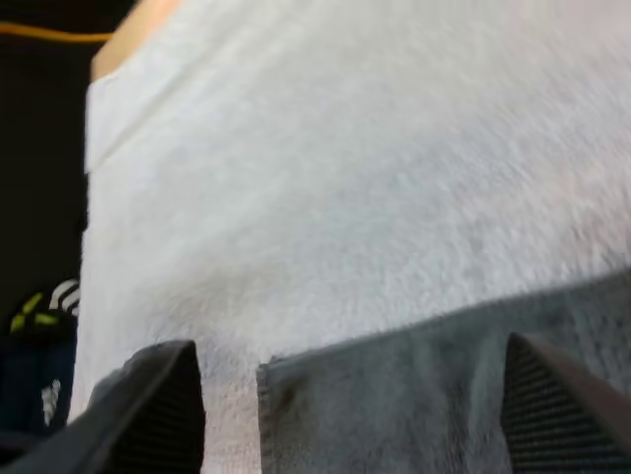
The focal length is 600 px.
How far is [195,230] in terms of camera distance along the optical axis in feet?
1.636

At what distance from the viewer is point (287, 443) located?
371 mm

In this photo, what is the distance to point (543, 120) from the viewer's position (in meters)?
0.267

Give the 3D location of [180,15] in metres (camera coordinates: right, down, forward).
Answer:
(-0.132, -0.215, 0.565)

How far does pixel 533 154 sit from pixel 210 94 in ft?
1.028

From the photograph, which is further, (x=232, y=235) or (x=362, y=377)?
(x=232, y=235)

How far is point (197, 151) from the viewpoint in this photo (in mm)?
512

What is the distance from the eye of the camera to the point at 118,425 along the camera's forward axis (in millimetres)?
81

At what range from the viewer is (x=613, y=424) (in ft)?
0.261

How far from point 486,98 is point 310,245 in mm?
144

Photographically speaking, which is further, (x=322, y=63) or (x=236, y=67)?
(x=236, y=67)

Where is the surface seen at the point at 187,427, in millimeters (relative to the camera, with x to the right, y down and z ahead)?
(-23, 31, 104)

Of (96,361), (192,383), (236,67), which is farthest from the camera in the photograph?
(96,361)

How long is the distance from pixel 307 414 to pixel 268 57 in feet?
0.835

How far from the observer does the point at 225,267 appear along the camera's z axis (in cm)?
45.6

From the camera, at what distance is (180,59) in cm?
55.4

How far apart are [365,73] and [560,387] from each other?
0.295 meters

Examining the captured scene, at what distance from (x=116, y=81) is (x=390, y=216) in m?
0.464

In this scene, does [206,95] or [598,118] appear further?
[206,95]

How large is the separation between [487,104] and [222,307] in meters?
0.250

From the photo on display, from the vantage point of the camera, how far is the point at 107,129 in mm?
675

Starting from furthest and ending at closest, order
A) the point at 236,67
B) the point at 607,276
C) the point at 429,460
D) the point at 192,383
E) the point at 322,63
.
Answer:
the point at 236,67, the point at 322,63, the point at 429,460, the point at 607,276, the point at 192,383

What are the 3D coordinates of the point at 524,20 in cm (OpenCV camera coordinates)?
(9.3, -10.4, 27.9)
